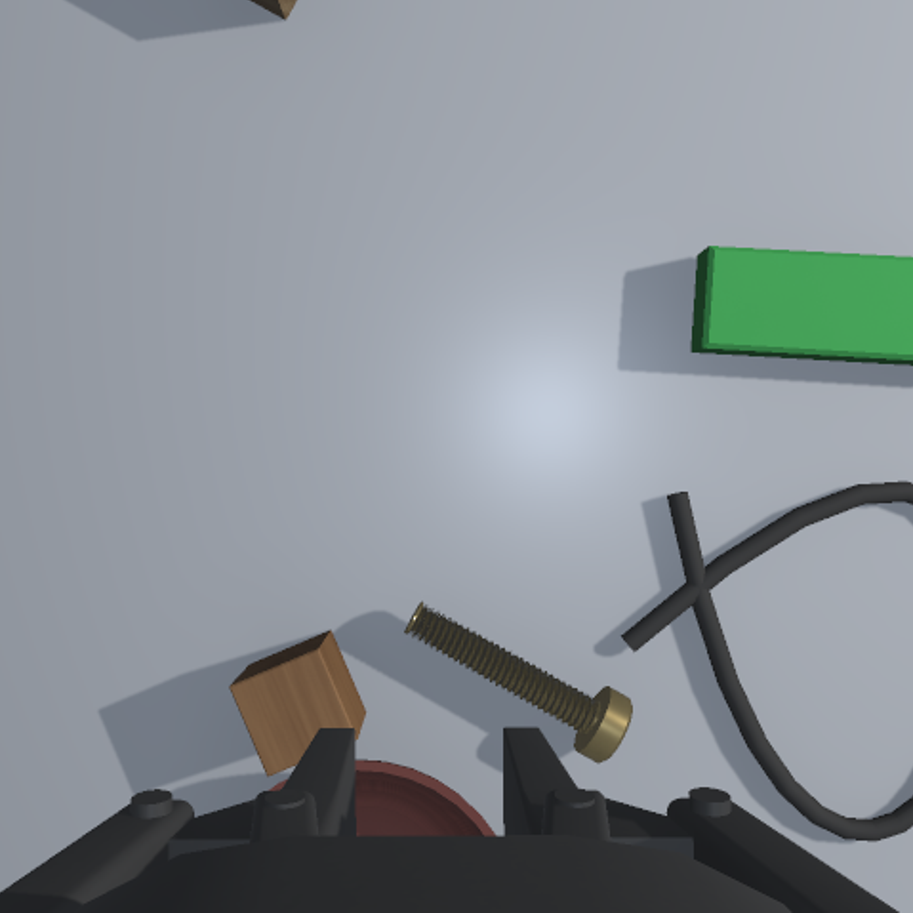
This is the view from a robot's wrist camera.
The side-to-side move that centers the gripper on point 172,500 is 3 inches left.
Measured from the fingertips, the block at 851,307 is 9 inches away.
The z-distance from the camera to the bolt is 11 inches.
